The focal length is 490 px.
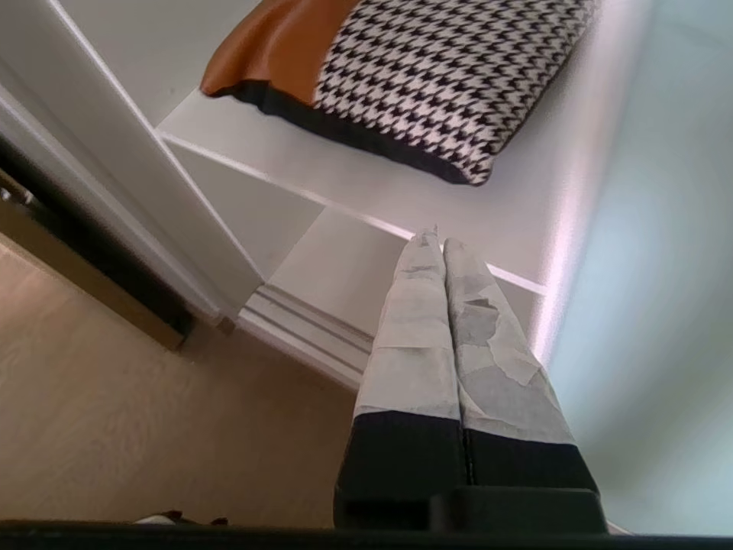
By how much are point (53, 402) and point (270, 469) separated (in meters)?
0.556

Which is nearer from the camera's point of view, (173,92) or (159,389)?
(173,92)

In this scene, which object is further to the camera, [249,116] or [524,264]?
[249,116]

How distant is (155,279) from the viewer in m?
1.079

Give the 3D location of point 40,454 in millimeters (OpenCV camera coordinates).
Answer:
(-709, 391, 1096)

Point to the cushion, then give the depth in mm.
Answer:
(421, 68), 498 mm

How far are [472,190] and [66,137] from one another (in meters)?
0.525

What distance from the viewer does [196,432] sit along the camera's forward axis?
1.046 m

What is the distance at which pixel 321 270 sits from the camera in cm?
109.6

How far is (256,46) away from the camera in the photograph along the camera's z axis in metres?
0.600

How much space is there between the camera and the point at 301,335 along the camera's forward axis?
1.042m

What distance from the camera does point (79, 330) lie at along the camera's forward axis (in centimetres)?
122.6

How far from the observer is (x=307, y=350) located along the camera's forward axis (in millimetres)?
1023

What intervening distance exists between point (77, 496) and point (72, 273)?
49.5cm

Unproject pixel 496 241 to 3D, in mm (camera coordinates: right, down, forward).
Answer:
(138, -35, 517)

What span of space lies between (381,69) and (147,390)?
91.2 centimetres

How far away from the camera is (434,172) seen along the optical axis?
522 millimetres

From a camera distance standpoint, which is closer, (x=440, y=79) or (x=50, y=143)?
(x=440, y=79)
